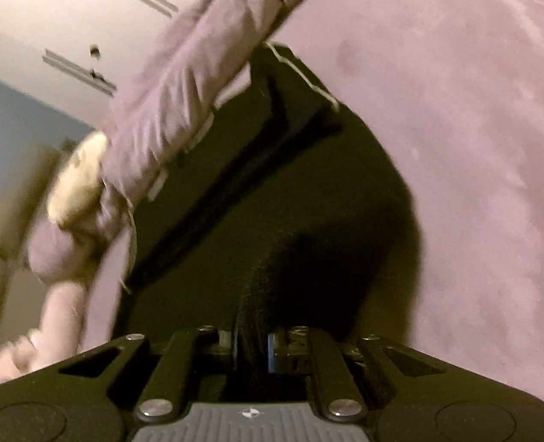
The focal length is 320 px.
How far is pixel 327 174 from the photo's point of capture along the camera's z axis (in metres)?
0.308

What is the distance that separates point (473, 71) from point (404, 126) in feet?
0.288

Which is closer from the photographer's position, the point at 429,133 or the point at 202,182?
the point at 429,133

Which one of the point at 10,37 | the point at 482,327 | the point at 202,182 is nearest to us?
the point at 482,327

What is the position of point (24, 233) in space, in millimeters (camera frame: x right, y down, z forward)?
(-1325, 45, 1352)

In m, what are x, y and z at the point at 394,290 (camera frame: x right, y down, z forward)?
(0.087, 0.047, 0.211)

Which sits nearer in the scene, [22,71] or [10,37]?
[10,37]

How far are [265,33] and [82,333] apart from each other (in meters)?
0.968

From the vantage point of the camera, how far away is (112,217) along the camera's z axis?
2.742 feet

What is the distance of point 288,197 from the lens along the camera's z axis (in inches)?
13.21

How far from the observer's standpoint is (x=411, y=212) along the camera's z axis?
22.6 cm

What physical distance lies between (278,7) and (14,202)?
1678 millimetres

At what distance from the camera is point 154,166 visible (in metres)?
0.761

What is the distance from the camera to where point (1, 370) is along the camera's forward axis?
75.3 centimetres

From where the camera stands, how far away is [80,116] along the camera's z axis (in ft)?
7.425

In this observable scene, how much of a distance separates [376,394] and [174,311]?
40.5cm

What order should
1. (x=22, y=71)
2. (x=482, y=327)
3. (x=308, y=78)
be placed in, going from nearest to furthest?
(x=482, y=327)
(x=308, y=78)
(x=22, y=71)

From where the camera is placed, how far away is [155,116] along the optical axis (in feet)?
2.350

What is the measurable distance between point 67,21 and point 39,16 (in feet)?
0.810

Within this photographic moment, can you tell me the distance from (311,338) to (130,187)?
2.648 feet

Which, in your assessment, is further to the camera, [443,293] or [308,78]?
[308,78]

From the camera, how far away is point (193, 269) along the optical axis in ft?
1.415

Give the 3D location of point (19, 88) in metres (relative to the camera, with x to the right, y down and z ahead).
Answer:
(-2.075, -1.164, 1.908)
